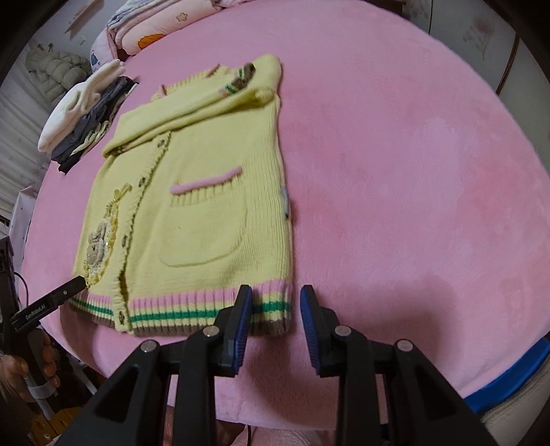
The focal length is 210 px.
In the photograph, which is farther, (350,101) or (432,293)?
(350,101)

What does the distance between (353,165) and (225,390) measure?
20.0 cm

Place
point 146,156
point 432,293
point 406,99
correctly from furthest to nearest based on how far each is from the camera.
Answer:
point 146,156 → point 406,99 → point 432,293

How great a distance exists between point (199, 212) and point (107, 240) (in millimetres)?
141

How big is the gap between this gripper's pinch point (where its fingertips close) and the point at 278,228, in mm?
42

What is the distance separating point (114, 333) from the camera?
15.2cm

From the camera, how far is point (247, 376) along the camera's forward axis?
0.393 ft

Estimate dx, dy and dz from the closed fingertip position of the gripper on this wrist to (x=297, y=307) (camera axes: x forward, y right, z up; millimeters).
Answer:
(-3, 12, -9)

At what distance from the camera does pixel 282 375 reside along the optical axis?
116 millimetres

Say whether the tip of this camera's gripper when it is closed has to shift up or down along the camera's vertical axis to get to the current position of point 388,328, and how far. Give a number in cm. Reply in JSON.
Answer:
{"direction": "down", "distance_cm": 2.4}

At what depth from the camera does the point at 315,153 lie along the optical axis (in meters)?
0.17

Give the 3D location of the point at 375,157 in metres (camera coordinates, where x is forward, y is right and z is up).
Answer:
(0.153, 0.084, 0.065)

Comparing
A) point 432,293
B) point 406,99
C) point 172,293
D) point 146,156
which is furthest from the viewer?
point 146,156

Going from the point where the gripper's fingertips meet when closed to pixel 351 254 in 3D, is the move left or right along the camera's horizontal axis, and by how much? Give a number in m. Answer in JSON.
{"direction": "right", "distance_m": 0.050}

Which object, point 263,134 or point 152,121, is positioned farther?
point 152,121

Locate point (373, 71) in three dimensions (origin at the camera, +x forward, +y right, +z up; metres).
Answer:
(0.189, 0.128, 0.214)

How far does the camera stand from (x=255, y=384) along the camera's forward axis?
11.7cm

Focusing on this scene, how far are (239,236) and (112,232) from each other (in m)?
0.17

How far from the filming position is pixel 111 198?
0.690 ft

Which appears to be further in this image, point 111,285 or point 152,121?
point 152,121

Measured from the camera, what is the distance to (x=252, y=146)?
176mm

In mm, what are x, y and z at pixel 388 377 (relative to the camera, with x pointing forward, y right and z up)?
(60, 44, -56)

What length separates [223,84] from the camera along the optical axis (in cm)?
22.3

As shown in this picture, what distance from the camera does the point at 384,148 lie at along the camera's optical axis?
0.507 ft

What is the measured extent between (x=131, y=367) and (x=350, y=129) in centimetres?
22.3

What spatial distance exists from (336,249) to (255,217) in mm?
59

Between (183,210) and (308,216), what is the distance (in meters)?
0.10
